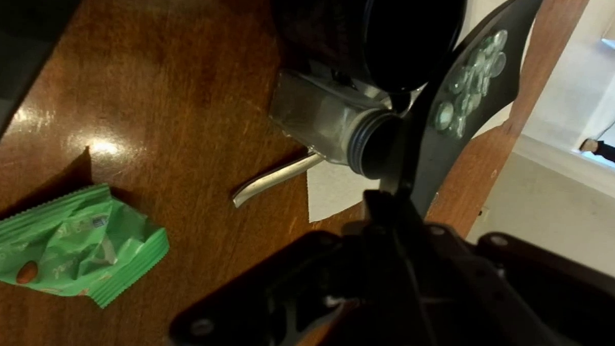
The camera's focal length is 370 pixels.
The scene depth at the green packet near <82, 245> is 22.5cm.
The depth of the mug near <419, 35> is 23.8cm.
From where the picture was taken, the point at <159, 182> is about 26.6cm away.
In this image, the depth of the point at <285, 338> is roughly 10.2cm.
Comparing the point at <356, 140> and the point at <138, 176>, the more distant object is the point at <138, 176>.
